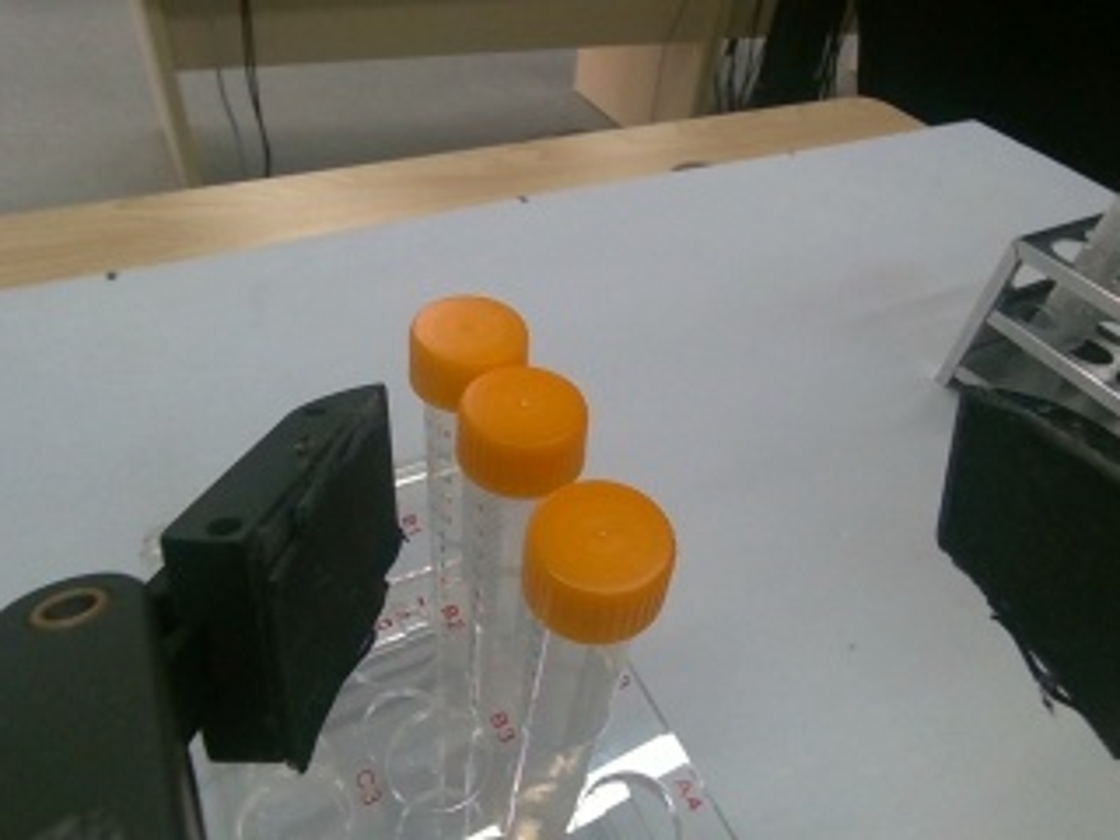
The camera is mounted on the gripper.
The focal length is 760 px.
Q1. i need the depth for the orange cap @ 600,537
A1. ~10.3 cm

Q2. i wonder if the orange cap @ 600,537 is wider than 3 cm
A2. no

